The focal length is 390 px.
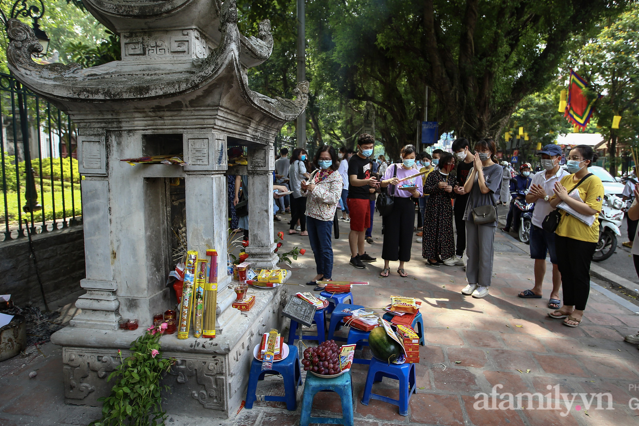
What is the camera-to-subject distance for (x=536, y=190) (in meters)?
4.57

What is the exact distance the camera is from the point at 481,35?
10841 mm

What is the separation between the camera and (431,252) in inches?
251

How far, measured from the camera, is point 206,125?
2.84m

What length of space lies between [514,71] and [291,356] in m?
11.3

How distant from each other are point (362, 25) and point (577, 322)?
11880mm

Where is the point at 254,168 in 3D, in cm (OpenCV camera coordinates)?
(-66, -46, 405)

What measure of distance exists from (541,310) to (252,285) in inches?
136

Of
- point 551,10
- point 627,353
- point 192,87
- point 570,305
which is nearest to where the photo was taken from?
point 192,87

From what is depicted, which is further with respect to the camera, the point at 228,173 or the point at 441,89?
the point at 441,89

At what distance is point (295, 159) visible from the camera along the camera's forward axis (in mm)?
8472

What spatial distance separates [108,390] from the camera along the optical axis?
2957 mm

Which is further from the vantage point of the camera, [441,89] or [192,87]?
[441,89]

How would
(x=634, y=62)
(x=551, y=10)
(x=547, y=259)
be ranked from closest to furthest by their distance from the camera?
(x=547, y=259)
(x=551, y=10)
(x=634, y=62)

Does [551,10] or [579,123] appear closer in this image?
[551,10]

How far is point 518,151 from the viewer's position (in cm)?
3333

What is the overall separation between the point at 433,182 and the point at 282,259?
9.42 ft

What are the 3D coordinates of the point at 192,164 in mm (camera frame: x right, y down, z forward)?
(-911, -353, 2873)

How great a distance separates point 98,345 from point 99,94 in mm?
1745

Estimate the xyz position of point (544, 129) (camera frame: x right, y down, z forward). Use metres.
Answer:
(18.69, -6.95, 30.92)

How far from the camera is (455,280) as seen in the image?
5.76 metres

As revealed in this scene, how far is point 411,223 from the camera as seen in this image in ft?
18.9

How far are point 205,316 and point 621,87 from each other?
24043 mm
